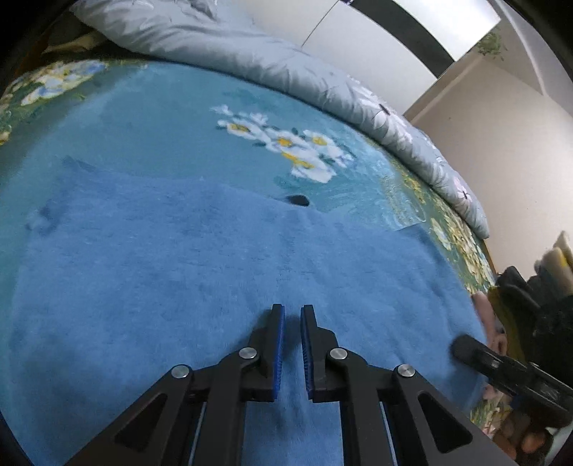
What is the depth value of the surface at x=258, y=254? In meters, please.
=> 0.14
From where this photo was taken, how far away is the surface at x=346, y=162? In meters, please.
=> 0.33
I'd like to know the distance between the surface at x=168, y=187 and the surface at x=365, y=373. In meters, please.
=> 0.15
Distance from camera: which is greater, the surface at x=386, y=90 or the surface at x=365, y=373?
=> surface at x=386, y=90
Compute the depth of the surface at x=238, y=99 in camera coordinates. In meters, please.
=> 0.28
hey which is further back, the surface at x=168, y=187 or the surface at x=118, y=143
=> surface at x=118, y=143
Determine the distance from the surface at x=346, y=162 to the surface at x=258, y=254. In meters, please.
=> 0.27
